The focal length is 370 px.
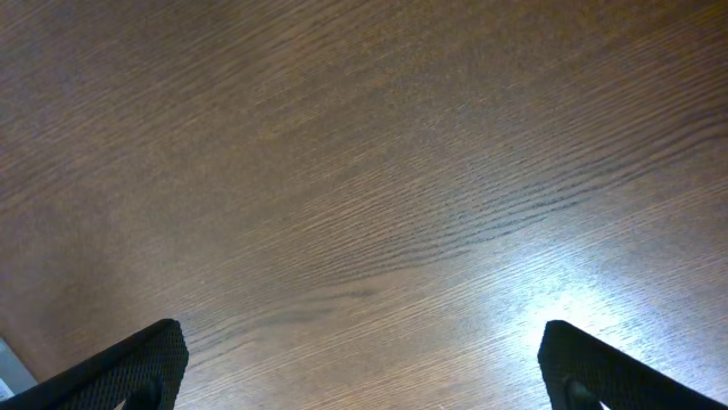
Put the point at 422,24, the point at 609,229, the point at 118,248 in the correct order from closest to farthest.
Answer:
the point at 422,24 → the point at 609,229 → the point at 118,248

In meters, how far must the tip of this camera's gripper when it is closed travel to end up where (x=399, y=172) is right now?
0.175

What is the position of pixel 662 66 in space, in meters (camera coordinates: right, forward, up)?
(0.194, 0.235, 0.088)

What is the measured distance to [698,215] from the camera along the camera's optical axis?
25.4cm

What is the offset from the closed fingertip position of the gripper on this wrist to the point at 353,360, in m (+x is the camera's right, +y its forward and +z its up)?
(-0.006, 0.197, -0.089)

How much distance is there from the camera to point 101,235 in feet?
0.917

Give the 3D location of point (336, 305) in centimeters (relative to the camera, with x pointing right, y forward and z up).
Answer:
(-1.9, 28.2, -7.8)

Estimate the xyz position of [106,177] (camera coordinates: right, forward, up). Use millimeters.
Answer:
(-187, 269, 19)

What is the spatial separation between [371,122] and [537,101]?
11.1cm

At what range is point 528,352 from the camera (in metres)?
0.283

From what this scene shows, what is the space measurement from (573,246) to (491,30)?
6.30 inches

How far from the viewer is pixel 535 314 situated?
27.6cm

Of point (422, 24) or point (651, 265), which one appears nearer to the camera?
point (422, 24)

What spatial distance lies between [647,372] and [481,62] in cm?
21.5

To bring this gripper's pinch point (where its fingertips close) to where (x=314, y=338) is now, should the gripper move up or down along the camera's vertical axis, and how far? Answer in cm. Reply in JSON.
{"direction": "down", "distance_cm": 7.1}

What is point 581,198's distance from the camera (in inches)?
10.06

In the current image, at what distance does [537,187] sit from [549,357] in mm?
188

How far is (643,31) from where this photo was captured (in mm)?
231

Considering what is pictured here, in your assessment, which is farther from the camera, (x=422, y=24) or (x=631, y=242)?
(x=631, y=242)

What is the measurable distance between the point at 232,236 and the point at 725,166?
34.5 cm

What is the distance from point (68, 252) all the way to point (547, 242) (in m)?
0.362

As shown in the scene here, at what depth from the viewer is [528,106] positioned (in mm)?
244

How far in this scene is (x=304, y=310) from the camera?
284 millimetres

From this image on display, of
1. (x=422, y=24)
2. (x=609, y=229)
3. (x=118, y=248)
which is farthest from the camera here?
(x=118, y=248)

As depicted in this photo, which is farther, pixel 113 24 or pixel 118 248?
pixel 118 248

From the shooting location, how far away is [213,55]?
24.7 cm

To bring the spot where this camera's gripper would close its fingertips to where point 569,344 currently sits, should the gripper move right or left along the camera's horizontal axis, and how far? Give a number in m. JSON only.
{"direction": "right", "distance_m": 0.047}
